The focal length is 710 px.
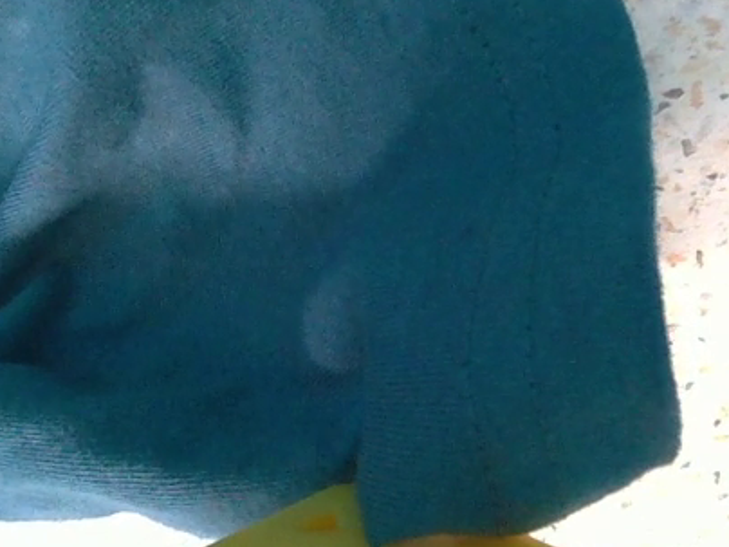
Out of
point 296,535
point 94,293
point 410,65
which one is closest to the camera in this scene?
point 296,535

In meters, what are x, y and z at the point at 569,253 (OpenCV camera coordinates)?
(0.026, -0.003, 0.090)

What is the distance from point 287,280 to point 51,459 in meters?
0.049

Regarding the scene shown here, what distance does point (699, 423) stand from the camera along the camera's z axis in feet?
0.378

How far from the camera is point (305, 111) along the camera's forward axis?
0.103 meters

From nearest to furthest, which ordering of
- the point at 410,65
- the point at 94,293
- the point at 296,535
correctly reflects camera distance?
the point at 296,535 → the point at 410,65 → the point at 94,293

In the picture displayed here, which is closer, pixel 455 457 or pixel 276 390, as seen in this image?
pixel 455 457

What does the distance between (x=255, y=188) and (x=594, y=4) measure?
0.180 ft

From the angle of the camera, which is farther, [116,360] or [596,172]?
[116,360]

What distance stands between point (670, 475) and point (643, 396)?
0.141 feet

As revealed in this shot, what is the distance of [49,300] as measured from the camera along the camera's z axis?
0.120 meters

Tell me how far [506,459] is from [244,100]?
62mm

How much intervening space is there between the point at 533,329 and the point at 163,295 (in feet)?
0.204

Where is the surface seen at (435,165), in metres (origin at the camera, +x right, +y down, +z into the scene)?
(0.010, -0.015, 0.101)

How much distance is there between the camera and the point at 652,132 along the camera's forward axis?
0.320 feet

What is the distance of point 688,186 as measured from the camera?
3.94 inches

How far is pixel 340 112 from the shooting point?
0.103 meters

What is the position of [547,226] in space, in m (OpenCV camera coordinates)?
(0.024, -0.006, 0.092)

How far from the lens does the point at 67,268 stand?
118 mm

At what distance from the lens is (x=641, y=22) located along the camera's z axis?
9.3cm

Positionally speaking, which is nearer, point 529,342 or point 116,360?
point 529,342

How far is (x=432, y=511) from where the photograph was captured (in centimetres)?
8.0

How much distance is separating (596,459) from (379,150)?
2.03 inches
